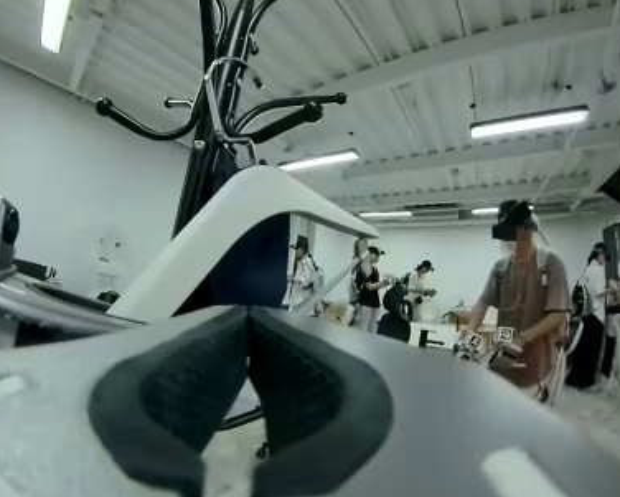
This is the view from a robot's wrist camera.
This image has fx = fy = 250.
(1) Compute the depth difference, point (282, 208) minus point (226, 203). [m]
Solution: 0.04 m
(2) Guess how far point (45, 89) is from the lens. [m]
Solution: 1.46 m
(3) Report the depth value at point (172, 27). [m]
Solution: 1.30 m
